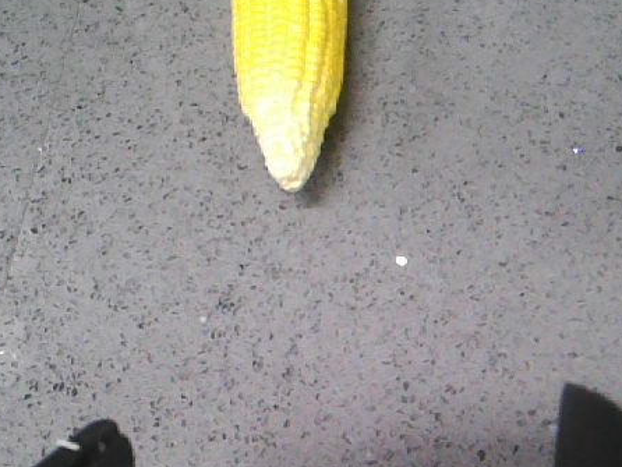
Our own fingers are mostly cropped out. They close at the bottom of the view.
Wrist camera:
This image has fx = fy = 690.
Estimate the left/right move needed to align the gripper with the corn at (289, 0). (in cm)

Around 2.2 cm left.

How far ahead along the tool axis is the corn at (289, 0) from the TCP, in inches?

7.3 in more.

